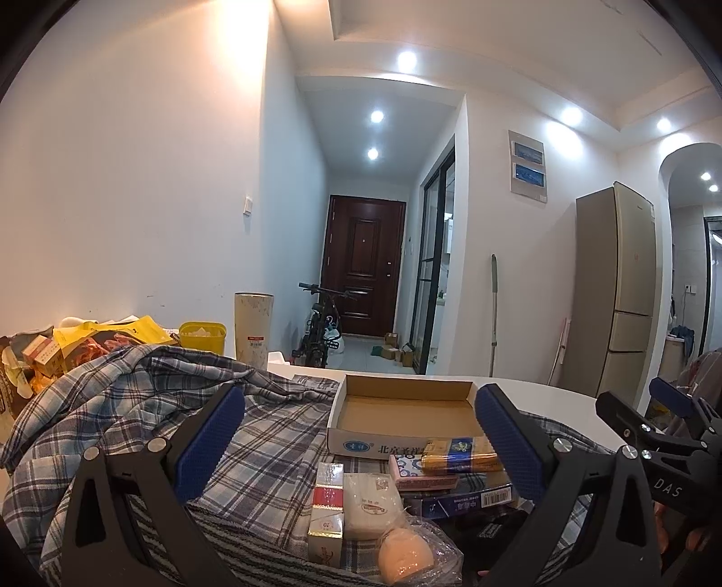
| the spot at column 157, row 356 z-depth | 31.6 cm |
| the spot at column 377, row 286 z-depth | 434.5 cm |
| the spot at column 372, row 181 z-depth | 414.3 cm |
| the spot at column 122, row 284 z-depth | 55.2 cm |
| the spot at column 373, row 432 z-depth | 36.4 cm |
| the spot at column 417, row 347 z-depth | 297.0 cm |
